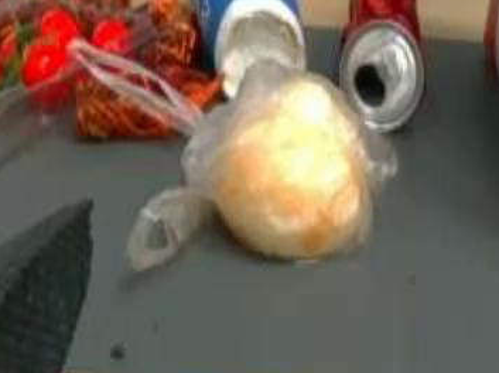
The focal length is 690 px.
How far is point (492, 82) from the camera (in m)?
0.526
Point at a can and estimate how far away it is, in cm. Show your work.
Position in the image: (382, 74)
Opposite edges: (341, 48), (420, 48)
Apparent span = 420 − 341 = 79 px
True span ≈ 4.9 cm
Depth = focal length × true span / apparent span = 690 × 4.9 / 79 = 42.8 cm
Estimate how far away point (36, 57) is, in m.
0.411
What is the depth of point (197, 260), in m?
0.312
